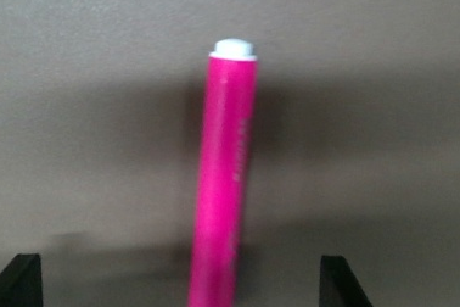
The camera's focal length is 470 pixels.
Prompt: Is the pink marker leftward or rightward of the gripper? Use a full sentence.
Response: For alignment with the pink marker, the direction of travel is right.

Prompt: Quick one: depth of the pink marker? Round it. Use a full sentence.
Response: Relative to the camera, the pink marker sits at a depth of 15 centimeters.

